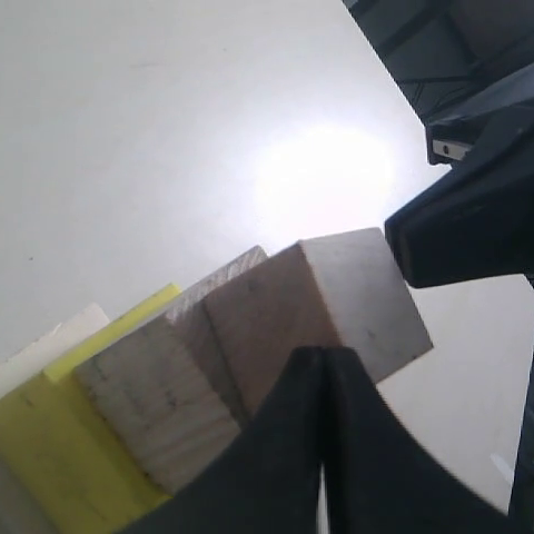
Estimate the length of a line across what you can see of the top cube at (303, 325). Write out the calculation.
Physical size: about 5.3 cm
Opposite edges: (226, 358), (405, 284)
Size in pixels = sqrt((405 - 226)^2 + (358 - 284)^2) = 194 px
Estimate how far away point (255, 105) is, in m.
0.551
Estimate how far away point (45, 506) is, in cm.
19.5
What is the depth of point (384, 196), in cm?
67.1
